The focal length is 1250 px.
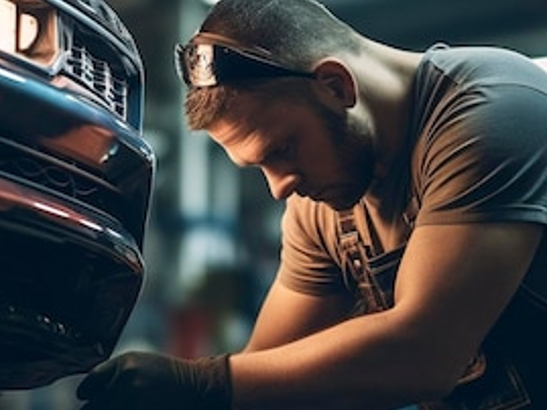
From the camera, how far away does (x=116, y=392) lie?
5.98 feet

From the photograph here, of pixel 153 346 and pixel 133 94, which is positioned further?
pixel 153 346

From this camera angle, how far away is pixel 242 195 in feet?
45.5

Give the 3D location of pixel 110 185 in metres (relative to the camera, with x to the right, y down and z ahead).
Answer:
(-0.26, -0.03, 2.03)

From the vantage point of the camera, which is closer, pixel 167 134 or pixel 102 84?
pixel 102 84

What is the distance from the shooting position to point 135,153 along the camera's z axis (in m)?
2.07

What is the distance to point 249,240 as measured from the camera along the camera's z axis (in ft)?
41.3

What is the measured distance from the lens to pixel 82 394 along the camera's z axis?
1.85 metres

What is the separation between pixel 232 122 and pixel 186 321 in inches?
227

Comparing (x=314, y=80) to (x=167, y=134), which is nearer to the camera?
(x=314, y=80)

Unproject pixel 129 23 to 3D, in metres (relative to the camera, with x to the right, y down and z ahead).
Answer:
(-1.11, -1.39, 9.52)

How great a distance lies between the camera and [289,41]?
2.14m

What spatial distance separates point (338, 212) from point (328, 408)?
499 mm

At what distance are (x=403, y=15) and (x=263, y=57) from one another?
6850 millimetres

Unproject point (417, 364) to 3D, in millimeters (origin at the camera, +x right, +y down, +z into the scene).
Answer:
(215, 238, 1886)

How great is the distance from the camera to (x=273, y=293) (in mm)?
2536

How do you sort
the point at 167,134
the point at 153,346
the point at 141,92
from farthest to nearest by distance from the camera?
the point at 167,134
the point at 153,346
the point at 141,92

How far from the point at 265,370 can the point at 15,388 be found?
618 millimetres

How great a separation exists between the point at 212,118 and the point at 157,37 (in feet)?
25.7

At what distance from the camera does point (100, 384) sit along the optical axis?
6.04ft

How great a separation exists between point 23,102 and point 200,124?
0.51 metres

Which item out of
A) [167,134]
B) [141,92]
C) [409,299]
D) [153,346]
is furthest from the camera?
[167,134]

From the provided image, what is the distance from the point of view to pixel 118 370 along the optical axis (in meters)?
1.84
